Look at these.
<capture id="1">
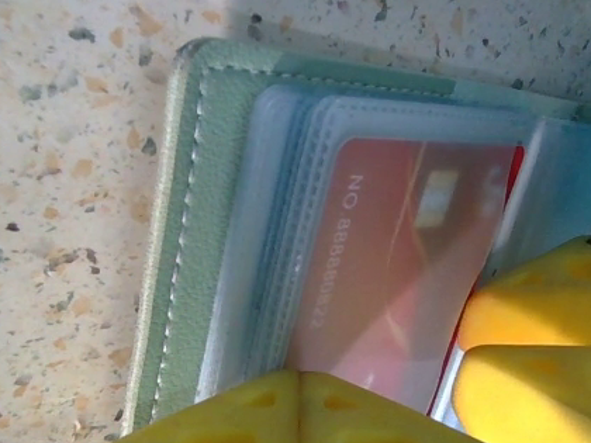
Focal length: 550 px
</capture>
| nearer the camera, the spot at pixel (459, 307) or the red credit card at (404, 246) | the red credit card at (404, 246) |
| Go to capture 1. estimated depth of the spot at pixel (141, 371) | 8.6cm |
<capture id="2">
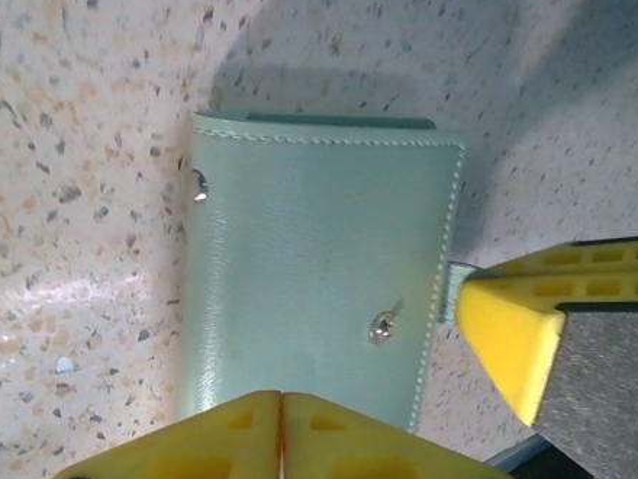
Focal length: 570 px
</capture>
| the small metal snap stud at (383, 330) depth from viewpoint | 16.4cm |
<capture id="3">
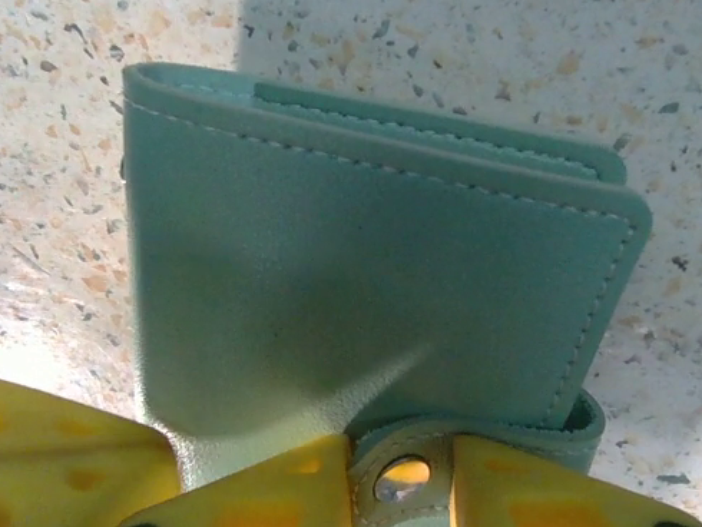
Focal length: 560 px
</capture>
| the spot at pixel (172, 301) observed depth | 8.7cm |
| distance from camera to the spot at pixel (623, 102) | 7.9cm |
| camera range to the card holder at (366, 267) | 7.9cm |
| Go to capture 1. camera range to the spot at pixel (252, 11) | 7.6cm |
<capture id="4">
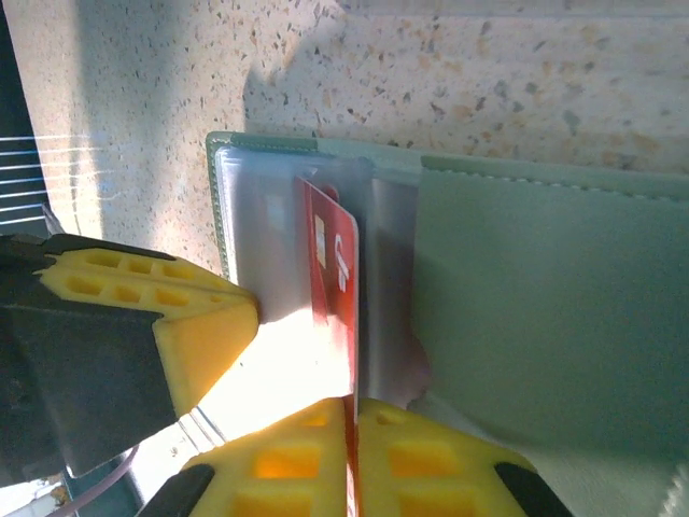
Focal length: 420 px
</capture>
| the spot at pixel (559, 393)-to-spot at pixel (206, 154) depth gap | 9.9cm |
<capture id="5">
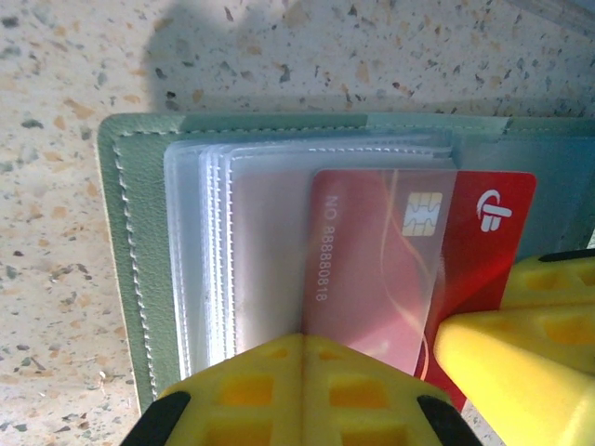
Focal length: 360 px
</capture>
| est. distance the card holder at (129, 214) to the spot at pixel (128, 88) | 2.4cm |
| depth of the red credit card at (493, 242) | 9.3cm |
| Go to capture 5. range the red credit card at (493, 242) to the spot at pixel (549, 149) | 4.7cm |
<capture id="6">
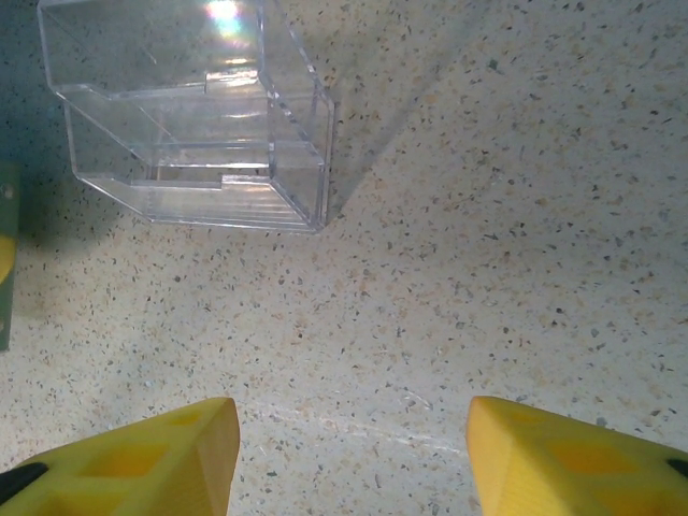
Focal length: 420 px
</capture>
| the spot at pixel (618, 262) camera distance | 15.3cm |
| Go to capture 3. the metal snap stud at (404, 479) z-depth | 8.8cm |
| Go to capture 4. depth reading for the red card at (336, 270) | 10.6cm |
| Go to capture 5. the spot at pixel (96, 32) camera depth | 6.2cm |
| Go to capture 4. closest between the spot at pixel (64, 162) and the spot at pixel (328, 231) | the spot at pixel (328, 231) |
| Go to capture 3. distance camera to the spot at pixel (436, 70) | 8.4cm |
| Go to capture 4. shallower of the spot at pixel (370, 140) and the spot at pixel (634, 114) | the spot at pixel (634, 114) |
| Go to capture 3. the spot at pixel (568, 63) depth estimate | 7.9cm |
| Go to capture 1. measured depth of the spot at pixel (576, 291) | 11.6cm |
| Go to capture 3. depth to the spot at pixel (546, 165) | 7.8cm |
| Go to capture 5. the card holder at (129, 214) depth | 6.9cm |
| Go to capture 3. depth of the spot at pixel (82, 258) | 11.5cm |
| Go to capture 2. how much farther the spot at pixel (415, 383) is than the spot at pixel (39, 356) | 6.4cm |
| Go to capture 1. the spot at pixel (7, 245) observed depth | 7.0cm |
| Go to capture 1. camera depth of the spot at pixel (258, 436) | 7.1cm |
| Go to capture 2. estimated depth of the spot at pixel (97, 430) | 13.1cm |
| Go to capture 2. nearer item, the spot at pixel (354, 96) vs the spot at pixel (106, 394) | the spot at pixel (106, 394) |
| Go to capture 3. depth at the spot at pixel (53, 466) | 7.7cm |
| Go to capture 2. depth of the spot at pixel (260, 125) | 11.9cm |
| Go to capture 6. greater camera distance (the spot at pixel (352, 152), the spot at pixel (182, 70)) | the spot at pixel (182, 70) |
